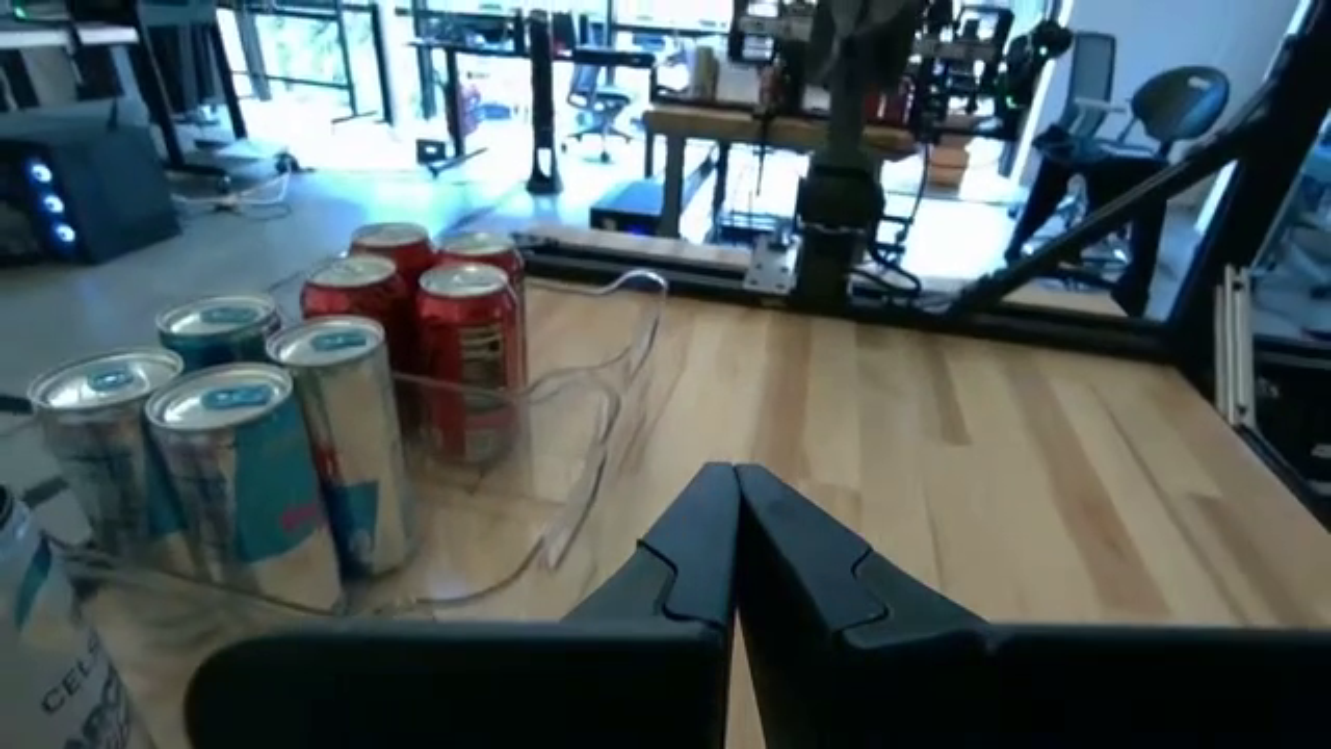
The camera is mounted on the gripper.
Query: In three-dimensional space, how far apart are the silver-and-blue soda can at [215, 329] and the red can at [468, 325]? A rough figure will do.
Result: approx. 136mm
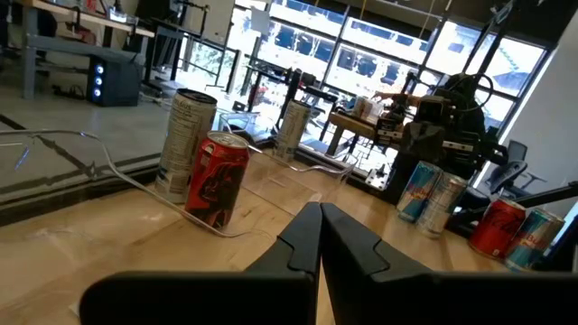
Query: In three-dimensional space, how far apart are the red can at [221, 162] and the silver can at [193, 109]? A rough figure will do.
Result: approx. 78mm
